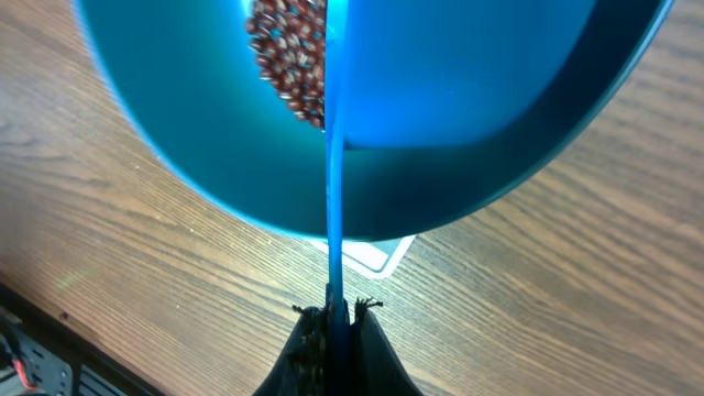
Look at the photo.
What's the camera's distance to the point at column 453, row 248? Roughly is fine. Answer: Around 0.21 m
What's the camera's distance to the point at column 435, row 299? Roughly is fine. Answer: Around 0.23 m
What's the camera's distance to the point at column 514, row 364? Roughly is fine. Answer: Around 0.22 m
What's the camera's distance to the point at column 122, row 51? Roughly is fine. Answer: Around 0.13 m
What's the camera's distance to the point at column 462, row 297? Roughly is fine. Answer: Around 0.22 m
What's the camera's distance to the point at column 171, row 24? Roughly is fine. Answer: Around 0.14 m
